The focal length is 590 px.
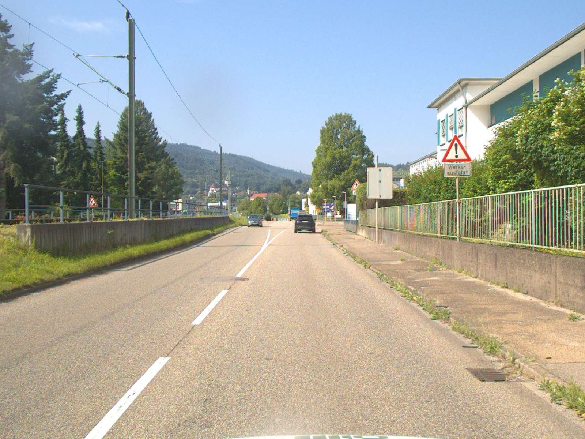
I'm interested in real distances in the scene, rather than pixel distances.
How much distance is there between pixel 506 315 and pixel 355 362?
3.46 meters

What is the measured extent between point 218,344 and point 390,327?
2.59m

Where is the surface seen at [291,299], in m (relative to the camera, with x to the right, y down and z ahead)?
(-0.01, 1.43, 11.11)

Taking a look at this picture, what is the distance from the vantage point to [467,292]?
11.4m

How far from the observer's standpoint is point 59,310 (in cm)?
979

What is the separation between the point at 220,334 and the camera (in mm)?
7780

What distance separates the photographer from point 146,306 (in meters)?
10.3

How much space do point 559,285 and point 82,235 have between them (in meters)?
14.5

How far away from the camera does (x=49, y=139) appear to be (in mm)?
53859

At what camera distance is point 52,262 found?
1486 centimetres

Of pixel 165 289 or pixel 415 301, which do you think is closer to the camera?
pixel 415 301

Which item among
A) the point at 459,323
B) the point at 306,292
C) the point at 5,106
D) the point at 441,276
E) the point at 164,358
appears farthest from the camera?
the point at 5,106

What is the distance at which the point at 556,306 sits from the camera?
939 cm

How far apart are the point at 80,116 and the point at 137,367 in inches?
3120

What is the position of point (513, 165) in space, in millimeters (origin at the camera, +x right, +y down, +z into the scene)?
(5363, -1240, 14193)

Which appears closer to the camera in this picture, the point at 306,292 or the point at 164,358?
the point at 164,358

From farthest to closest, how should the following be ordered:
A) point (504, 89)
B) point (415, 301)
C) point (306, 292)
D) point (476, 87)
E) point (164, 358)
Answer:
1. point (476, 87)
2. point (504, 89)
3. point (306, 292)
4. point (415, 301)
5. point (164, 358)

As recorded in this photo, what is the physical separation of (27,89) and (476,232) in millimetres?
48063

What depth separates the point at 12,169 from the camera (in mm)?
50384

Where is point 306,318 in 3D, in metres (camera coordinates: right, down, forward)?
(0.23, 1.47, 9.17)

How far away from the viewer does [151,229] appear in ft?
94.5

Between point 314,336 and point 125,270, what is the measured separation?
10.3 meters

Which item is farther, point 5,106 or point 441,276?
point 5,106
